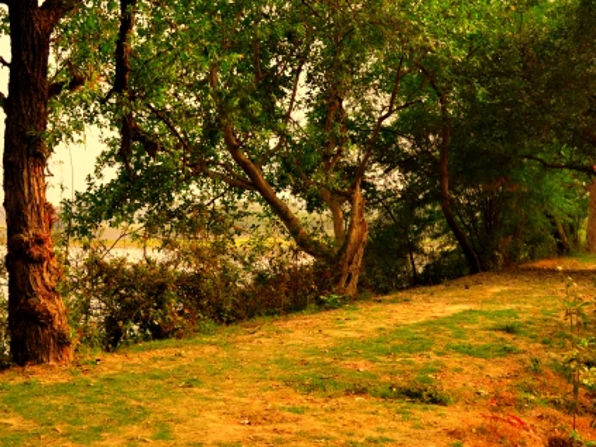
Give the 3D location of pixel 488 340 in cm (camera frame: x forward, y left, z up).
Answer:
(883, -255, -157)

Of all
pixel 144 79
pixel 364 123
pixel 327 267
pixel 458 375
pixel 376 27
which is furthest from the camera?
pixel 364 123

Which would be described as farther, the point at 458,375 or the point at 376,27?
the point at 376,27

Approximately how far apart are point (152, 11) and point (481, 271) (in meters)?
12.8

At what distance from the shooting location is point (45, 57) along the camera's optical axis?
8.09 metres

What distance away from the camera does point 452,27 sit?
44.1 feet

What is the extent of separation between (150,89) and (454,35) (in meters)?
8.99

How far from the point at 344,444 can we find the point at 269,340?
15.3 feet

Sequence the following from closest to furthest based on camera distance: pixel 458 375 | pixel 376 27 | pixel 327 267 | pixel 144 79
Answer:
pixel 458 375 → pixel 144 79 → pixel 376 27 → pixel 327 267

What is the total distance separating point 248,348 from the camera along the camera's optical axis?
29.6 feet

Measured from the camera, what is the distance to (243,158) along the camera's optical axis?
13719 millimetres

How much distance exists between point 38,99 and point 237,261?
5.66m

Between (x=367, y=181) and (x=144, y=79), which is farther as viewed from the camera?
(x=367, y=181)

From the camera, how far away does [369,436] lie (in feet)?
17.2

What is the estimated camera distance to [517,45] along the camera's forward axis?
17011 millimetres

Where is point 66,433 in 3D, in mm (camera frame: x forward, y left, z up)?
(5401, 1883, -1710)

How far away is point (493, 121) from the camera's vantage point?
1694cm

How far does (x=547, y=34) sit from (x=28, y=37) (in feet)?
45.1

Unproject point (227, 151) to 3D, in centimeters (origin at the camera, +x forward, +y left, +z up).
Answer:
(1421, 152, 155)

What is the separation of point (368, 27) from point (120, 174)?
5.47m

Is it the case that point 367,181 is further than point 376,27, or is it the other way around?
point 367,181

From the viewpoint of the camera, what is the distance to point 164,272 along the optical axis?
36.5ft

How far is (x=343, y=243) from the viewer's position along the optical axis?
14.9 metres
